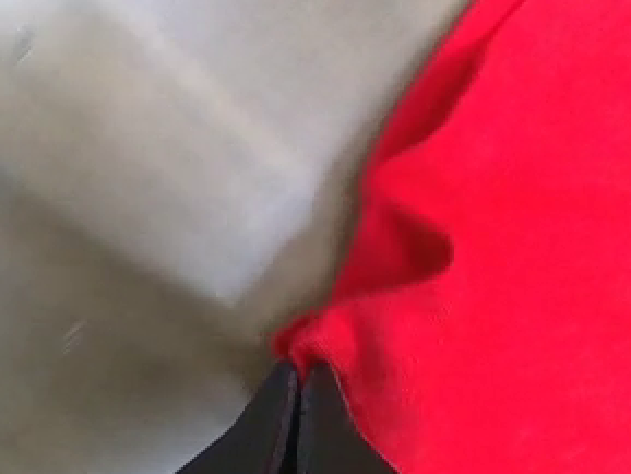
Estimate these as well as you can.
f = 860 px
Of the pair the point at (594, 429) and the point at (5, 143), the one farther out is the point at (594, 429).
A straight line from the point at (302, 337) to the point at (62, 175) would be 49 millimetres long.
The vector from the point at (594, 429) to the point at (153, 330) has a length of 97 millimetres.
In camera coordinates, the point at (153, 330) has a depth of 148 millimetres.
